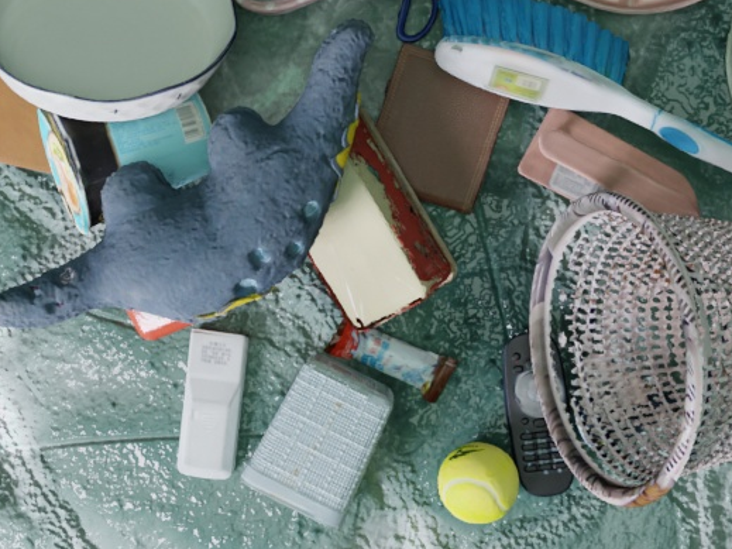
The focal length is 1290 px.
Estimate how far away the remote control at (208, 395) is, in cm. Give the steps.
Edges: (219, 330), (202, 478)
Physical size across the view: about 12.5 cm
Apparent size = sqrt((219 - 202)^2 + (478 - 330)^2) = 149 px
Depth = focal length * physical size / apparent size = 1290 * 12.5 / 149 = 108.2 cm
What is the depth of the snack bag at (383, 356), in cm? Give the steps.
Edges: (338, 329), (447, 382)
Physical size across the view: about 10.1 cm
Apparent size = sqrt((447 - 338)^2 + (382 - 329)^2) = 121 px
Depth = focal length * physical size / apparent size = 1290 * 10.1 / 121 = 107.7 cm
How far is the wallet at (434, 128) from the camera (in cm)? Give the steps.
Edges: (462, 81), (422, 201)
Physical size across the view: about 10.4 cm
Apparent size = sqrt((462 - 422)^2 + (201 - 81)^2) = 126 px
Depth = focal length * physical size / apparent size = 1290 * 10.4 / 126 = 106.5 cm
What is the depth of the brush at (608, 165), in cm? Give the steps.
Edges: (538, 131), (697, 216)
Physical size across the view: about 14.4 cm
Apparent size = sqrt((697 - 538)^2 + (216 - 131)^2) = 180 px
Depth = focal length * physical size / apparent size = 1290 * 14.4 / 180 = 103.2 cm
